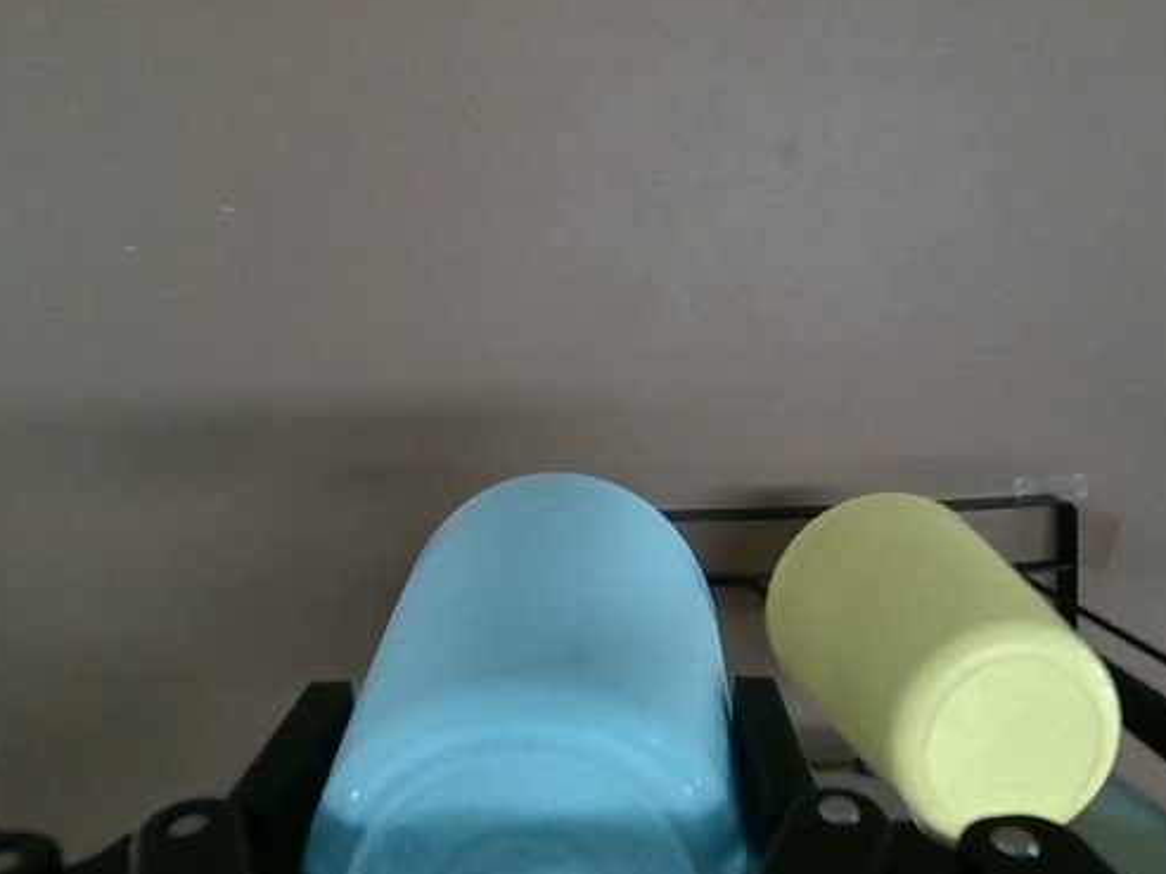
**Question:** After the wrist spins the camera 360 degrees about its viewing axis, where does the yellow cup at pixel (937,659) appear, right or left?
**Answer:** right

**Question:** Starting at the camera, which would the arm touch after the shorter straight move, the light blue cup at pixel (536,704) or the yellow cup at pixel (937,659)?
**Answer:** the light blue cup

**Question:** If the arm swaps the places of the yellow cup at pixel (937,659) and the light blue cup at pixel (536,704), which way does the yellow cup at pixel (937,659) travel in the image, right or left?
**Answer:** left

